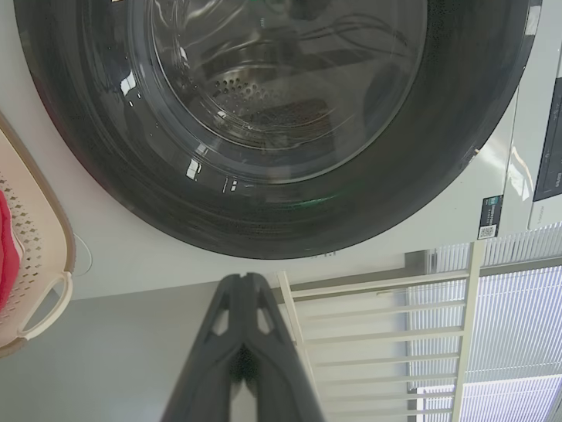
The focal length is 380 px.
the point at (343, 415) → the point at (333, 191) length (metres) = 2.6
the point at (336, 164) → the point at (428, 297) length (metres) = 1.7
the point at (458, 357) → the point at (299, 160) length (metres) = 2.1
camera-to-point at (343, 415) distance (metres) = 2.6
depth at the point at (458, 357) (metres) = 2.1
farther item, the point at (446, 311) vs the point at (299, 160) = point at (446, 311)
